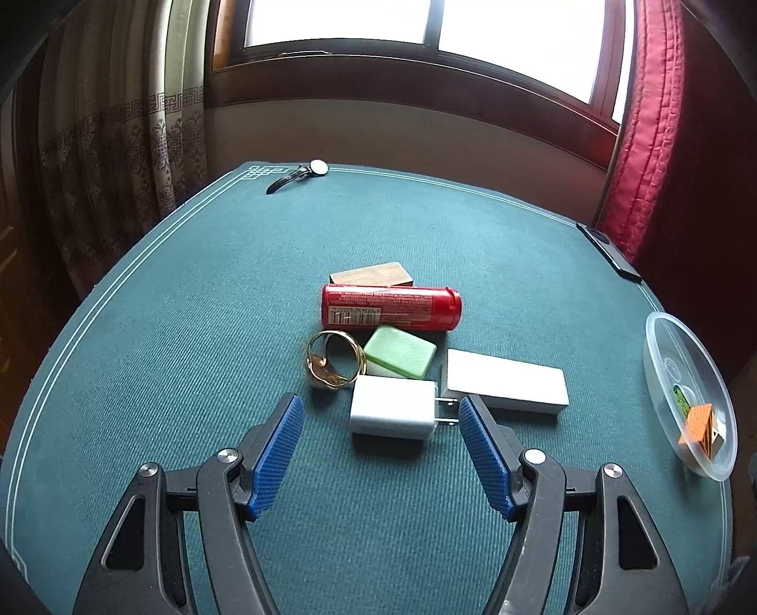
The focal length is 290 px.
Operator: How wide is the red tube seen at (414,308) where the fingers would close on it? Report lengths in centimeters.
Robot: 2.4 cm
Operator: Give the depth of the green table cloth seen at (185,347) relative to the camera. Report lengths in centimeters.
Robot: 17.2 cm
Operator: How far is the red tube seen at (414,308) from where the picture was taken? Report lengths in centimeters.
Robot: 18.1 cm
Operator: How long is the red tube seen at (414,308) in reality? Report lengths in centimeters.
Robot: 8.9 cm
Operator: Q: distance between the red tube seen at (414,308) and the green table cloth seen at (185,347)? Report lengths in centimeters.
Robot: 16.1 cm
